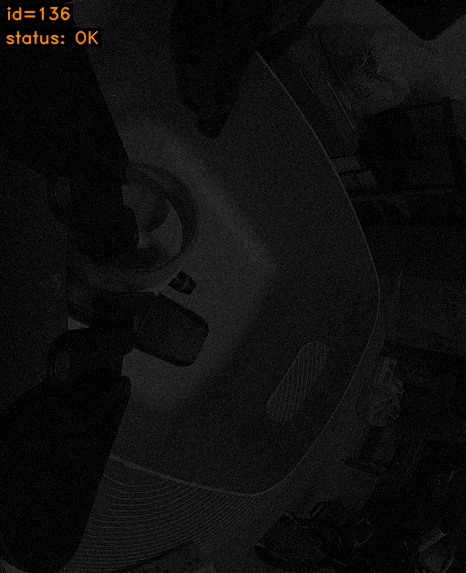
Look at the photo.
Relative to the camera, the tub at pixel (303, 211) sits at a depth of 9.0 inches.
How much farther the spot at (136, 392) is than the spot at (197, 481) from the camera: 3.7 inches.
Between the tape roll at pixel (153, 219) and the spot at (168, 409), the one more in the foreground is the tape roll at pixel (153, 219).
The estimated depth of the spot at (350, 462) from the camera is 62.8 inches.
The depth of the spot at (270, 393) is 10.0 inches.
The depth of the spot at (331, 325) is 10.4 inches.
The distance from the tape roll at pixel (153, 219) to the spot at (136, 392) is 5.7 inches.
